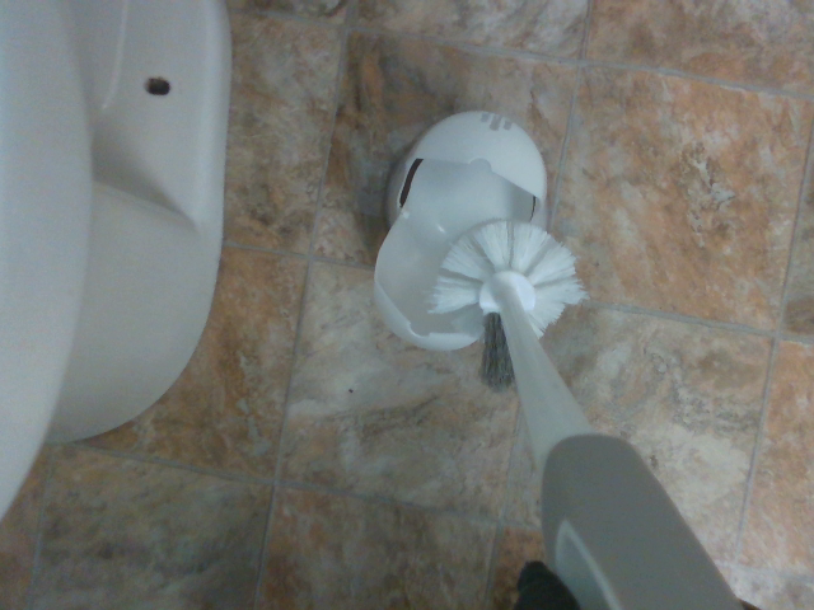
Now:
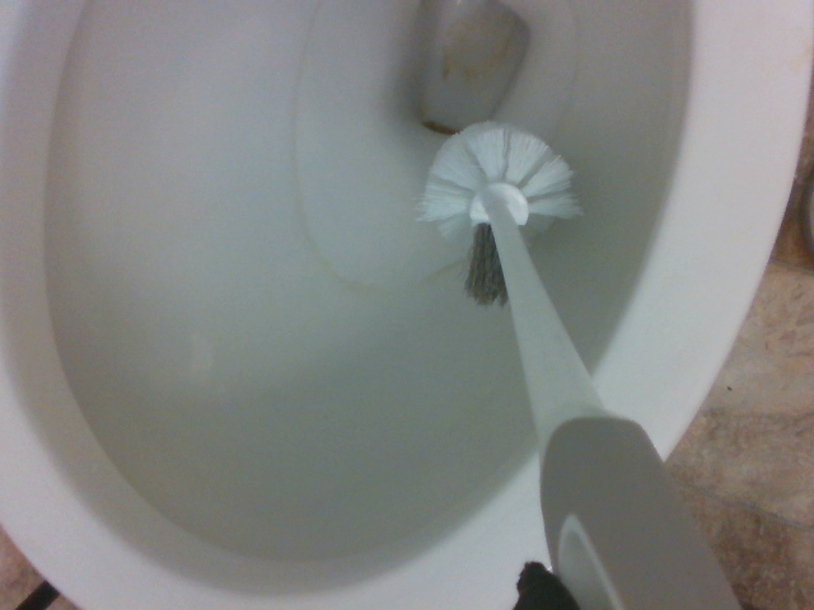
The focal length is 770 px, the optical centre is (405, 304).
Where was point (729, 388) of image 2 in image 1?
[350, 390]
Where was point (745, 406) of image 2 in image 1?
[369, 404]
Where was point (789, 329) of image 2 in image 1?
[394, 327]
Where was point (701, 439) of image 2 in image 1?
[336, 442]
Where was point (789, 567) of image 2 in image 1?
[432, 551]
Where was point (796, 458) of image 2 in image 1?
[420, 445]
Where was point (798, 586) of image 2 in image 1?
[443, 568]
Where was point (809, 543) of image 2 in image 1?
[446, 525]
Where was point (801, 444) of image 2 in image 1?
[422, 432]
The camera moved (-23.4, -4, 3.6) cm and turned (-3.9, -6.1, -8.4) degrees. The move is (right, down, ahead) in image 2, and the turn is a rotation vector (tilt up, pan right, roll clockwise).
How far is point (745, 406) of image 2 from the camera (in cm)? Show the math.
In image 1: (369, 404)
Lens distortion: small
Corrected for the turn = (369, 404) rotated by (3.9, 6.1, 8.4) degrees = (440, 351)
Shift in x = 440 - 745 = -305 px
Pixels from centre = 440 - 405 = 35 px
Depth = (focal length * move right - pixels from centre * move ahead) / shift = (770 * (-23.4) - 35 * 3.6) / (-305) = (-18018 - 126) / (-305) = -18144 / (-305) = 59.5 cm
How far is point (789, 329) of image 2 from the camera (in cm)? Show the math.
In image 1: (394, 327)
Lens distortion: small
Corrected for the turn = (394, 327) rotated by (3.9, 6.1, 8.4) degrees = (477, 279)
Shift in x = 477 - 789 = -312 px
Pixels from centre = 477 - 405 = 72 px
Depth = (focal length * move right - pixels from centre * move ahead) / shift = (770 * (-23.4) - 72 * 3.6) / (-312) = (-18018 - 259.2) / (-312) = -18277.2 / (-312) = 58.6 cm
